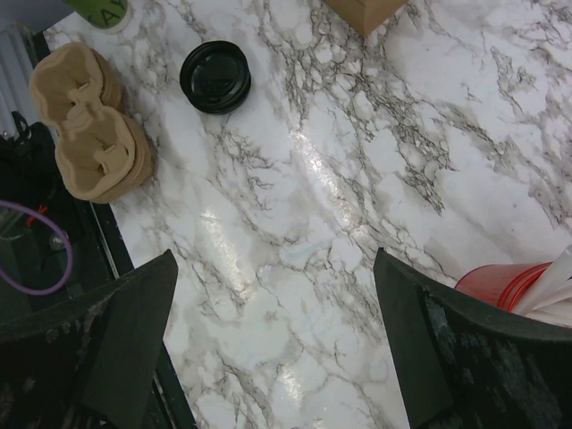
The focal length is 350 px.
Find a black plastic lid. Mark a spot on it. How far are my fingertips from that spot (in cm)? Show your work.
Where the fingertips would meet: pixel (274, 262), depth ≈ 14.9 cm
Black plastic lid: pixel (215, 73), depth ≈ 46.2 cm
Forward = object depth - fingertip depth = 46.2 - 14.9 = 31.3 cm
Right of the fingertips ≈ -9.0 cm
Down from the fingertips ≈ -20.8 cm
Distance = √(forward² + right² + down²) = √(31.3² + (-9.0)² + (-20.8)²) = 38.6 cm
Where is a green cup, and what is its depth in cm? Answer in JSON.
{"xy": [104, 13], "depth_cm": 50.4}
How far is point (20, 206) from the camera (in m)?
0.476
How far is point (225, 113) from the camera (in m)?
0.480
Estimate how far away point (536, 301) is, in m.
0.268
